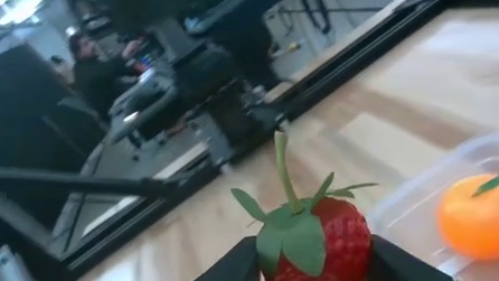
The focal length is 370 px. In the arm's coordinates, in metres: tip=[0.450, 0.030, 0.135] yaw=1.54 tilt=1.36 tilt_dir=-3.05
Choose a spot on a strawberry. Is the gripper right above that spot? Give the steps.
Strawberry: pixel (319, 255)
Where the gripper would land: (312, 248)
Offset right in the picture: about 0.007 m
Offset up in the picture: about -0.017 m
Picture right, in the arm's axes = (cos(yaw), sin(yaw)) = (cos(1.54), sin(1.54)) = (0.031, 1.000)
Picture up, in the arm's axes = (-sin(yaw), cos(yaw)) = (-1.000, 0.031)
Move = offset right * picture right + offset up * picture up = 0.007 * (0.031, 1.000) + (-0.017) * (-1.000, 0.031) = (0.017, 0.006) m
Target = tip + move = (0.450, 0.030) + (0.017, 0.006) = (0.467, 0.036) m
Length of the move = sqrt(0.017^2 + 0.006^2) = 0.018 m
Lined up (within 0.02 m)? 0.018 < 0.02, so yes
